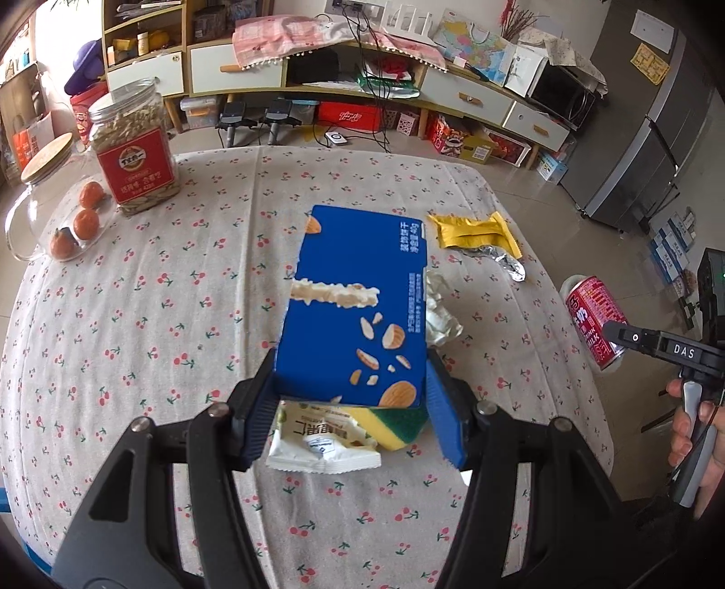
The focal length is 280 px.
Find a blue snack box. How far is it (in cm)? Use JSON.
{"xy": [356, 311], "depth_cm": 11.1}
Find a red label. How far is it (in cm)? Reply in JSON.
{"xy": [137, 168], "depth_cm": 22.1}
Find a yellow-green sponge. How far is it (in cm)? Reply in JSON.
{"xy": [396, 428], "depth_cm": 16.2}
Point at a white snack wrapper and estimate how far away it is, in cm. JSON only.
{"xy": [313, 438], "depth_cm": 17.4}
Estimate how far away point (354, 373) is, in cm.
10.1
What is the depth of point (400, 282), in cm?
11.8
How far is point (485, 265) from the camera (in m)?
0.316
